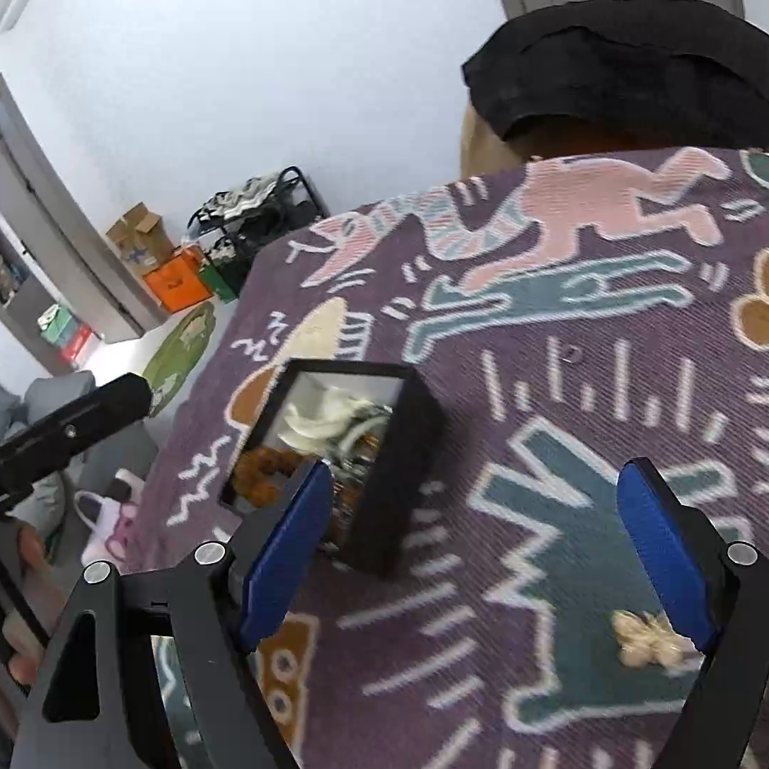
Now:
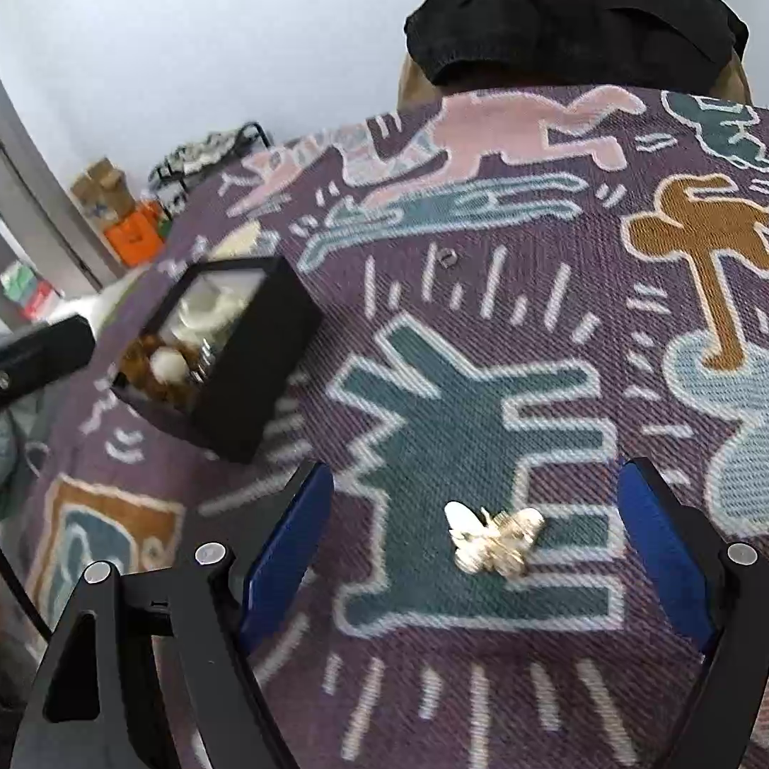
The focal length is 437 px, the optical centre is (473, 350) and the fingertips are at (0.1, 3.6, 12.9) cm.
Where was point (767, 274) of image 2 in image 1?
out of view
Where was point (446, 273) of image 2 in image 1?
[571, 370]
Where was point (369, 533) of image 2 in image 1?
[535, 641]
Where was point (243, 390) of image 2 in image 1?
[384, 509]
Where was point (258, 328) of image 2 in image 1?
[396, 443]
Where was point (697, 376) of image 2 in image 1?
out of view
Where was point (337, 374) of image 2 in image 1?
[477, 483]
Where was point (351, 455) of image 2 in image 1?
[507, 568]
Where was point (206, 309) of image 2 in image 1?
[311, 407]
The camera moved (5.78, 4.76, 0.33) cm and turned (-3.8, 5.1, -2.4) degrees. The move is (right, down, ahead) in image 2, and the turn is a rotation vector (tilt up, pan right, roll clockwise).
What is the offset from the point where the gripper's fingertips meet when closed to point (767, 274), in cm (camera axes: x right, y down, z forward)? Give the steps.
In image 1: out of view, so can't triangulate
Depth by eye ≈ 23.2 cm
Right of the camera ≈ 19.0 cm
Down from the camera ≈ -4.9 cm
From the fingertips = (right, down, depth) - fingertips = (19.0, -4.9, 23.2) - (0.1, 3.6, 12.9) = (18.9, -8.5, 10.3) cm
Would closing now pinch that exact spot? no
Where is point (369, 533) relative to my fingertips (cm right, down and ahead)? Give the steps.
In image 1: (535, 641)
Lens distortion: too large to triangulate
Depth by eye ≈ 18.9 cm
Right of the camera ≈ -4.9 cm
Down from the camera ≈ 8.6 cm
From the fingertips = (right, down, depth) - fingertips = (-4.9, 8.6, 18.9) - (0.1, 3.6, 12.9) = (-5.0, 5.0, 6.0) cm
Would closing now pinch that exact spot? no
